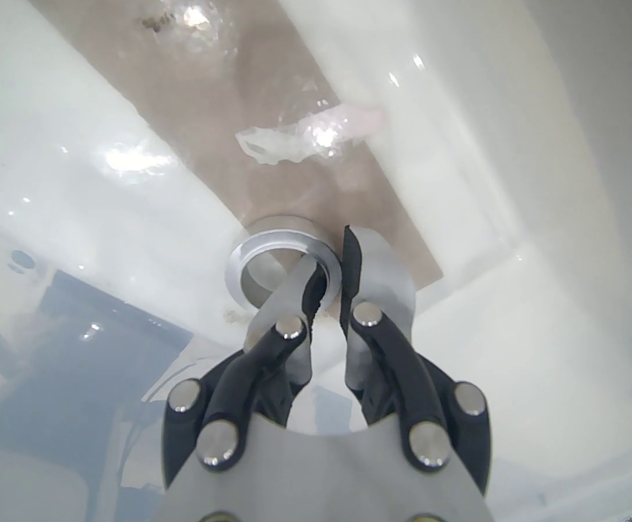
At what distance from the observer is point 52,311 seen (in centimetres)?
13.9

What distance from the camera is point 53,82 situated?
0.277 feet

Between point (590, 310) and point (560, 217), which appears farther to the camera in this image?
point (590, 310)

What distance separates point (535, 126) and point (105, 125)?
0.157 meters

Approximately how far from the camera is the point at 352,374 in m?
0.090

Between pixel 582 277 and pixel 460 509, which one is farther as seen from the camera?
pixel 582 277

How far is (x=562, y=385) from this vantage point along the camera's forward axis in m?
0.217

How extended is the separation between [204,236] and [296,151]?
0.176ft

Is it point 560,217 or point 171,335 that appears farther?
point 171,335

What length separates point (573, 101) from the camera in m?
0.093

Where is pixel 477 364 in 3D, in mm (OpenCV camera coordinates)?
(112, 72, 187)

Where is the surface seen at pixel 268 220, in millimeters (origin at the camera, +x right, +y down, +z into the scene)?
(-19, -17, 114)

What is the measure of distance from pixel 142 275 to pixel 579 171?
20.1 cm

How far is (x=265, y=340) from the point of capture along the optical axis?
8.2 centimetres

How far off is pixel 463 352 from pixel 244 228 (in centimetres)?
15.7

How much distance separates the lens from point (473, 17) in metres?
0.079

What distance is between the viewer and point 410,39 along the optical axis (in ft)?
0.270

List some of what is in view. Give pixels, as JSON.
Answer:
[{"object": "metal ring", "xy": [236, 269]}]
